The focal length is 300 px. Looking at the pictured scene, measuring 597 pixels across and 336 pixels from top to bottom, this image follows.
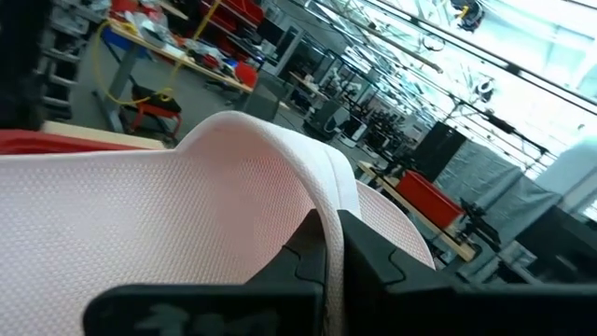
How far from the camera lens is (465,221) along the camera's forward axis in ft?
8.83

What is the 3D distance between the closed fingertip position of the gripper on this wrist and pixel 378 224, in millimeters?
51

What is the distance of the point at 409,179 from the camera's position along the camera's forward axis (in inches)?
100.43

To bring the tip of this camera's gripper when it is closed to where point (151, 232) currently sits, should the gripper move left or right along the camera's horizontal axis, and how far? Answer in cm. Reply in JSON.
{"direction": "left", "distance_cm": 7.2}

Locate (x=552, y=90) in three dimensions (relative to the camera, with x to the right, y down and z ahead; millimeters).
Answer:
(2386, -747, 2817)

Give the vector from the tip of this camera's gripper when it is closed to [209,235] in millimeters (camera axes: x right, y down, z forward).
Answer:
(-51, 11, 23)

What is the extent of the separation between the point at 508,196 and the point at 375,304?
14.047 ft

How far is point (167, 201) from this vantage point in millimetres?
130

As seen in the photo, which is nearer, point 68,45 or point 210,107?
point 68,45

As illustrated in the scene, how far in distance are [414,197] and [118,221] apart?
2.64 m

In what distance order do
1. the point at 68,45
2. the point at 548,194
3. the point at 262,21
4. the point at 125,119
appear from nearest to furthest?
the point at 68,45 → the point at 125,119 → the point at 548,194 → the point at 262,21

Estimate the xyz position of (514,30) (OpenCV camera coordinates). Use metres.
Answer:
(2.397, -1.552, 3.334)

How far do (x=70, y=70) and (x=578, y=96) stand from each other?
13.287 feet

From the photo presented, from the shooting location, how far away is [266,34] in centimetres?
466.3

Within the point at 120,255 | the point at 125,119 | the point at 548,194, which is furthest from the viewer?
the point at 548,194

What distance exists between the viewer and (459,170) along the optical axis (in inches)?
161.06

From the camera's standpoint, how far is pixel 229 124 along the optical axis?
0.414 feet

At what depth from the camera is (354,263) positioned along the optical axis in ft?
0.24

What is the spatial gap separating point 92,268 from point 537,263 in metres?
2.79

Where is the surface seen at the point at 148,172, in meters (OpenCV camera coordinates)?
(-0.065, 0.001, 0.129)

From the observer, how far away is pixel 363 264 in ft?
0.23

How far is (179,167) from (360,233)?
89mm

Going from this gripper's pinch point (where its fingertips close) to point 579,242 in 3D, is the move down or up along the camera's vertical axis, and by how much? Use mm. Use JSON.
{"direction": "down", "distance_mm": 469}

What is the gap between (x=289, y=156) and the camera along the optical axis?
0.312ft

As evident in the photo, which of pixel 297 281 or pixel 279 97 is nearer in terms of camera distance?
pixel 297 281

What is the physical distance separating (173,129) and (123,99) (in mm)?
453

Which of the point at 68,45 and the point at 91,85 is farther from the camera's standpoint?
the point at 91,85
